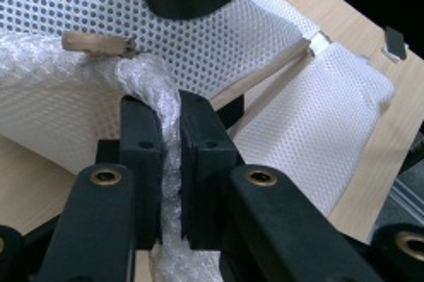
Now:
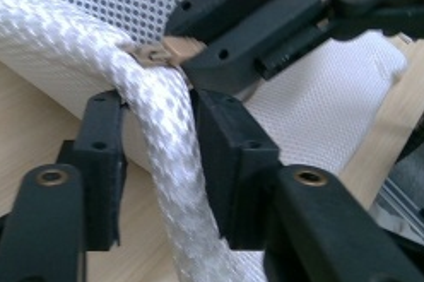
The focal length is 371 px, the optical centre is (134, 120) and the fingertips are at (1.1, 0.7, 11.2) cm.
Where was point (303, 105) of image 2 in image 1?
[285, 147]
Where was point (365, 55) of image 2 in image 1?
[349, 85]
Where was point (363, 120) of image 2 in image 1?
[350, 157]
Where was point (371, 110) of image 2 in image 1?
[359, 144]
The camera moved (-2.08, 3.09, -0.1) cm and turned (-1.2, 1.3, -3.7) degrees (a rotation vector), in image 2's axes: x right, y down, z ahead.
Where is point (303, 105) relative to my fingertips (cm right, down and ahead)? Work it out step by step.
Match in image 1: (285, 147)
Lens distortion: small
With the camera's turn undone = (285, 147) rotated by (1.2, -1.3, 3.7) degrees = (273, 148)
Shift in y = 148 − 105 = 43 px
Pixels from centre = 148 − 120 = 28 px
Depth = (focal length × move down − pixels from centre × move ahead) ÷ shift = (371 × 3.09 − 28 × (-0.1)) ÷ 43 = (1146.39 − (-2.8)) ÷ 43 = 1149.19 ÷ 43 = 26.7 cm
Right of the camera = (x − centre x) × depth ÷ focal length = (303 − 134) × 26.7 ÷ 371 = 12.2 cm
Down from the camera = (y − centre y) × depth ÷ focal length = (105 − 120) × 26.7 ÷ 371 = -1.1 cm
From the fingertips = (right, down, depth) − fingertips = (12.2, -1.1, 26.7) − (1.1, 0.7, 11.2) = (11.1, -1.8, 15.5) cm
Would closing now pinch that exact spot? no
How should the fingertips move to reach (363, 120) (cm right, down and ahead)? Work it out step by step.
Match in image 1: (350, 157)
Lens distortion: small
With the camera's turn undone = (350, 157) rotated by (1.2, -1.3, 3.7) degrees = (336, 162)
Shift in y = 162 − 120 = 42 px
Pixels from centre = 162 − 120 = 42 px
Depth = (focal length × move down − pixels from centre × move ahead) ÷ shift = (371 × 3.09 − 42 × (-0.1)) ÷ 42 = (1146.39 − (-4.2)) ÷ 42 = 1150.59 ÷ 42 = 27.4 cm
Right of the camera = (x − centre x) × depth ÷ focal length = (363 − 134) × 27.4 ÷ 371 = 16.9 cm
Down from the camera = (y − centre y) × depth ÷ focal length = (120 − 120) × 27.4 ÷ 371 = 0.0 cm
From the fingertips = (right, down, depth) − fingertips = (16.9, 0.0, 27.4) − (1.1, 0.7, 11.2) = (15.8, -0.7, 16.2) cm
Would closing now pinch that exact spot? no
